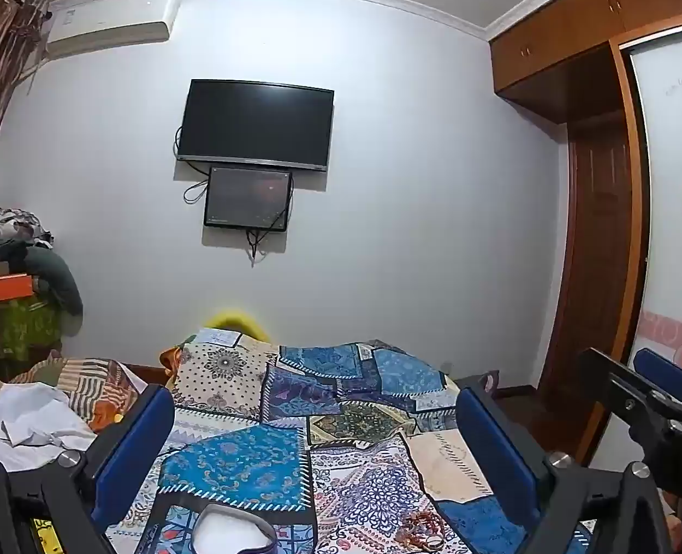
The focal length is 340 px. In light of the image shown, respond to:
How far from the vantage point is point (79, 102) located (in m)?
1.259

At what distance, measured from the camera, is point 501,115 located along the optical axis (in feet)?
6.056

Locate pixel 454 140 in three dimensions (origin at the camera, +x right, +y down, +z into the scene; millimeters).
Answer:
(676, -805, 1781)

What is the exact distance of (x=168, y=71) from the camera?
1.371 m

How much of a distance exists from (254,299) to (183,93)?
1.163m

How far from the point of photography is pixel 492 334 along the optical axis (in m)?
2.004

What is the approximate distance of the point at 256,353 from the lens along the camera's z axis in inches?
34.69

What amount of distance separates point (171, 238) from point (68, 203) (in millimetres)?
671

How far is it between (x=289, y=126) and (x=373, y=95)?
0.523m

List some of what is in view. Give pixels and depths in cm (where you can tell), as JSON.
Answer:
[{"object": "patchwork bedspread", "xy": [259, 465], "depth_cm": 45.0}, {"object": "wooden wardrobe", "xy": [603, 246]}, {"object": "purple heart-shaped box", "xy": [235, 541], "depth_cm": 27.7}, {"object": "TV", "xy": [256, 124], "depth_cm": 146.5}]

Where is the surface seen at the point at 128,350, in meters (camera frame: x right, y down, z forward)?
(-1.133, 0.387, 1.501)

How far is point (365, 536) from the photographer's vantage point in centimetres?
29.6

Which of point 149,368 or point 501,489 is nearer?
point 501,489

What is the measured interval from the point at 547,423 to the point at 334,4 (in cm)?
291.6

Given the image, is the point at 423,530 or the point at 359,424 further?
the point at 359,424

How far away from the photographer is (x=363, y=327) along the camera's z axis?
179.2cm

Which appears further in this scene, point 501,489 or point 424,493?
point 424,493

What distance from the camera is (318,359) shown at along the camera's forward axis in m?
1.024
